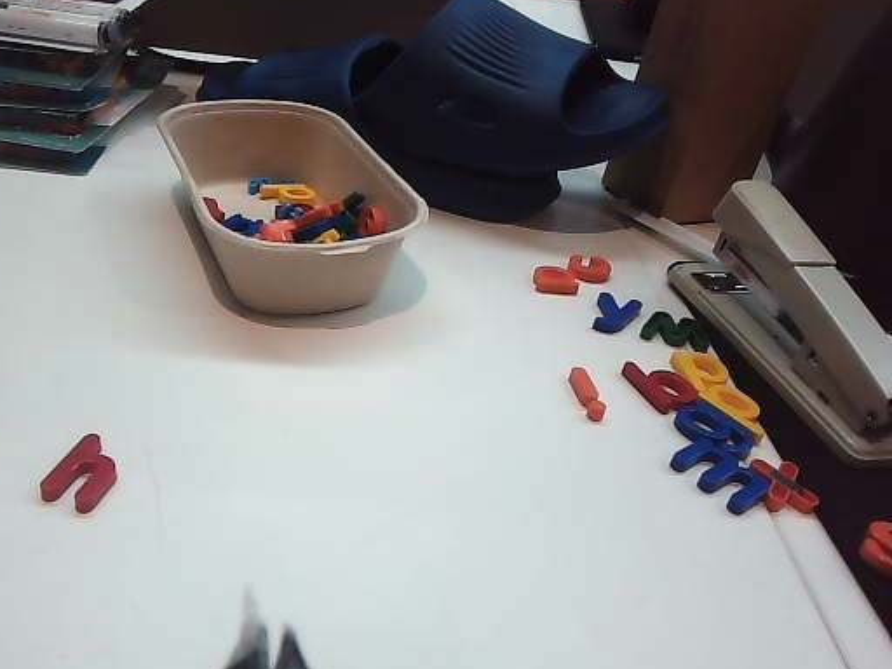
Measured from the fingertips, the stapler seen at (804, 316) is 35.0cm away.
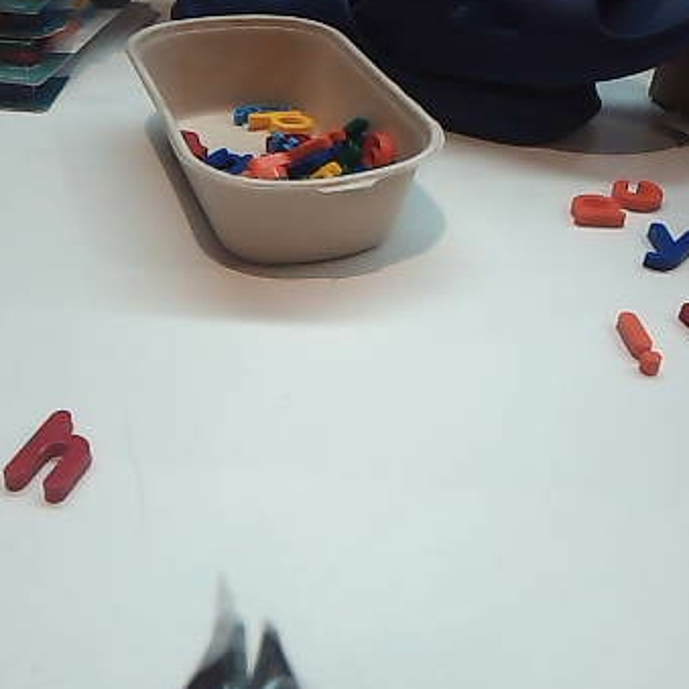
Measured from the fingertips, the beige tub seen at (285, 224) is 27.8cm away.
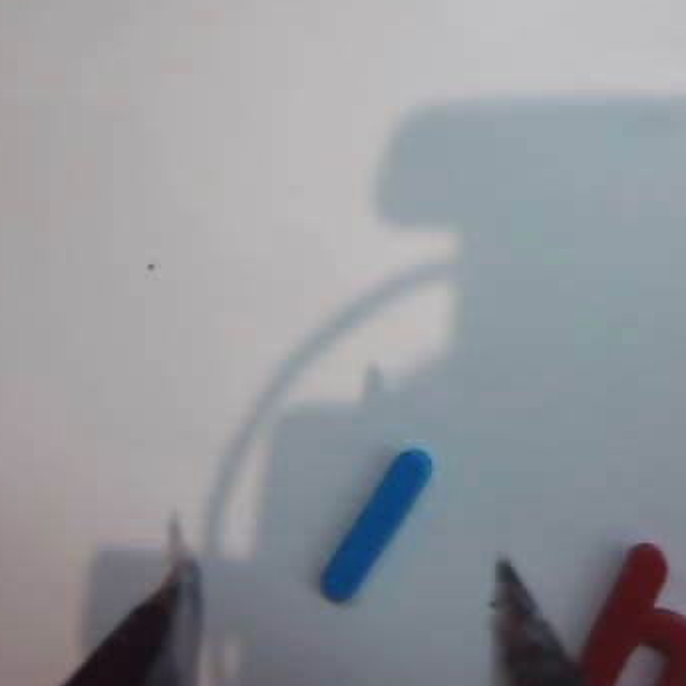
Measured from the fingertips, the blue bar seen at (374, 525) is 8.2cm away.
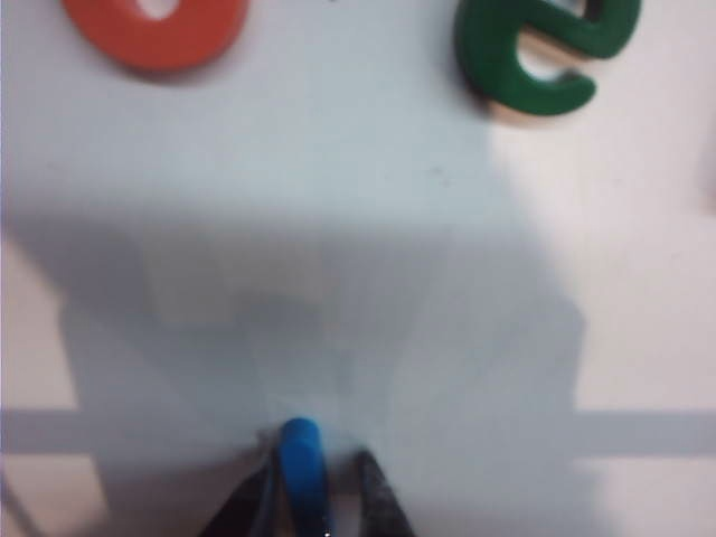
Measured from the fingertips, the light blue bar seen at (301, 459) is 1.6cm away.
